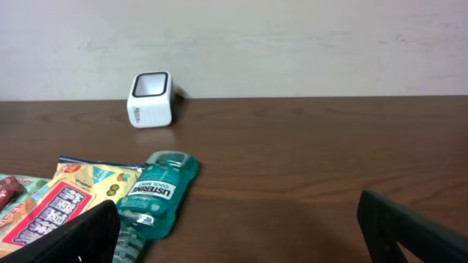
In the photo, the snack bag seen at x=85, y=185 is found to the left of the gripper.
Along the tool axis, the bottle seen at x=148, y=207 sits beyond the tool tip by 131 millimetres.
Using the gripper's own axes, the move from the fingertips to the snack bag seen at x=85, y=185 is 188 millimetres left, 117 millimetres down and 171 millimetres forward.
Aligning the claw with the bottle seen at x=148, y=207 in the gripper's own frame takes 93 millimetres left and 116 millimetres down.
